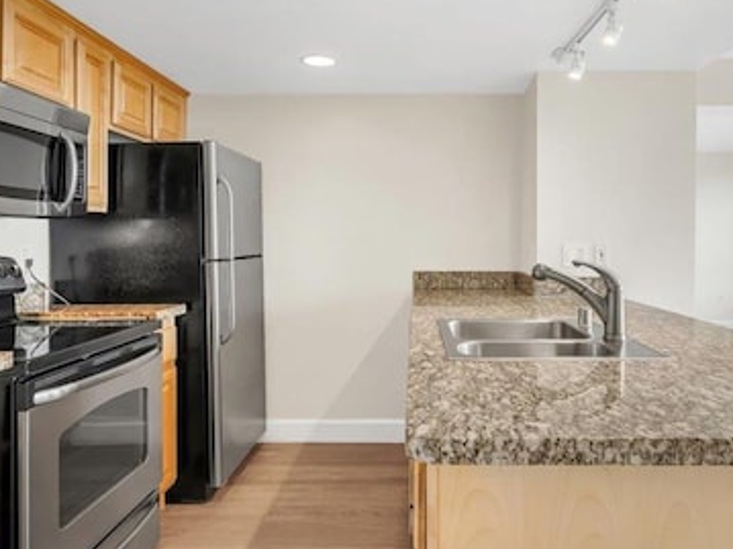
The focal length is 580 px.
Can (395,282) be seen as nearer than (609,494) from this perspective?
No

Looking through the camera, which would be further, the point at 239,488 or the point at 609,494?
the point at 239,488

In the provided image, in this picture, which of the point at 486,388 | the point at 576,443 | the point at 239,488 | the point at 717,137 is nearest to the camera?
the point at 576,443

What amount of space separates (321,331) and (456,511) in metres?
2.62

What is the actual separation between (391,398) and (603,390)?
8.31ft

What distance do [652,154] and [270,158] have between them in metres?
2.13

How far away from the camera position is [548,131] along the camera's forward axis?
2812 millimetres

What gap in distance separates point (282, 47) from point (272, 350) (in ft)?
5.87

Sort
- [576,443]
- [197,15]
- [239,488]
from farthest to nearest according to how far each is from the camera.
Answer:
[239,488]
[197,15]
[576,443]

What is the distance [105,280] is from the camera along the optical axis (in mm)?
2773

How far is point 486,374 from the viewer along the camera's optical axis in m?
1.21

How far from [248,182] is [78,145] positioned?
38.6 inches

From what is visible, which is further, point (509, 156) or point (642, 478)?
point (509, 156)

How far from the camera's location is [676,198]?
2.77m

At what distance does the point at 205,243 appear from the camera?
2.72 meters

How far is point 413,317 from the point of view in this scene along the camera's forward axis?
85.9 inches

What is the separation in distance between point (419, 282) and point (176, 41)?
1.79 m

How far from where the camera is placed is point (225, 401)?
9.42 ft

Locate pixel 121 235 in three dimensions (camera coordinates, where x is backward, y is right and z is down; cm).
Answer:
(-275, -112, -19)

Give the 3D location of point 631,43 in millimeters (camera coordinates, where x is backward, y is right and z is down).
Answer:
(-2361, 1161, -1009)

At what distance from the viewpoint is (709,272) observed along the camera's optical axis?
7.12 meters

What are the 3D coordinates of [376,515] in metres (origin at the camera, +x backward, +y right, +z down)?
(-2.66, 0.06, 1.05)

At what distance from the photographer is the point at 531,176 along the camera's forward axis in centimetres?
298
